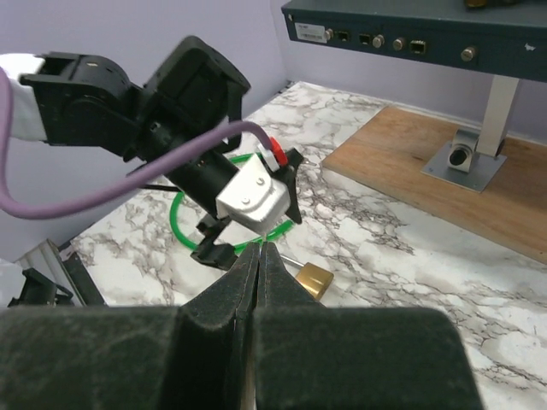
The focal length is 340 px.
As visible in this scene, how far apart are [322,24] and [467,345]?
412mm

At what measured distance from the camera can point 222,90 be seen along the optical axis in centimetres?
29.6

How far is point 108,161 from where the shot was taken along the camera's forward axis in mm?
735

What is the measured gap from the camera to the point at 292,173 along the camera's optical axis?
0.279 meters

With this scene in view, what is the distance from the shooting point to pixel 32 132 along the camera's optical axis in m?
0.270

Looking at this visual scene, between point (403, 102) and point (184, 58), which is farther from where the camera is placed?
point (403, 102)

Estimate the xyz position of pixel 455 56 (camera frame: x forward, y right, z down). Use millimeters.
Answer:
(300, 163, -136)

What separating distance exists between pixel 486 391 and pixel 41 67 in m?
0.526

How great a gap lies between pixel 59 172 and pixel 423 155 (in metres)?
0.712

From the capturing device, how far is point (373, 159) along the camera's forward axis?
62.9cm

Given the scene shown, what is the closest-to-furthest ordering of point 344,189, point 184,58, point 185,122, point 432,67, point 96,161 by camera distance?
point 184,58 → point 185,122 → point 344,189 → point 432,67 → point 96,161

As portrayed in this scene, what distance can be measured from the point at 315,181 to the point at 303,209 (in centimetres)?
7.3

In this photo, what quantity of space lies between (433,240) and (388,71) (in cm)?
42.3

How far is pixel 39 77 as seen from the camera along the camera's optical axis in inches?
9.91

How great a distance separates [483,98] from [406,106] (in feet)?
0.513

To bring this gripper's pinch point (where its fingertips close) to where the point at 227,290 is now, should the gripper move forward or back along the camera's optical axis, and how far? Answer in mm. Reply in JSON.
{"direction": "back", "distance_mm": 58}

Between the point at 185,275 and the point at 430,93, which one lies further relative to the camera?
the point at 430,93

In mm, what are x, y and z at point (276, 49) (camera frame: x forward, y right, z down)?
(927, 2, -436)

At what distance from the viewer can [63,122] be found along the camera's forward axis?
0.268 m

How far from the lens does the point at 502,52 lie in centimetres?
27.0

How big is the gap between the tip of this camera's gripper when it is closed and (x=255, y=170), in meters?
0.134

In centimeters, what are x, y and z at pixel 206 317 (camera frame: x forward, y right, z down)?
(7.2, -1.5, 2.4)

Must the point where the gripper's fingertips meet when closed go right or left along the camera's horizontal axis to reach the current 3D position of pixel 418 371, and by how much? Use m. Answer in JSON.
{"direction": "right", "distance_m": 0.019}

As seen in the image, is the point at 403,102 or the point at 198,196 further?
the point at 403,102

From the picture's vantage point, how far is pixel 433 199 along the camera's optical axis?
0.531 metres

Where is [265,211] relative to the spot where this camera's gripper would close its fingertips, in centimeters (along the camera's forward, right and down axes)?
(10.9, -0.2, -1.6)

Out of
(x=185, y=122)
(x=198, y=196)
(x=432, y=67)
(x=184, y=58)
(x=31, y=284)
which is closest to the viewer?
(x=184, y=58)
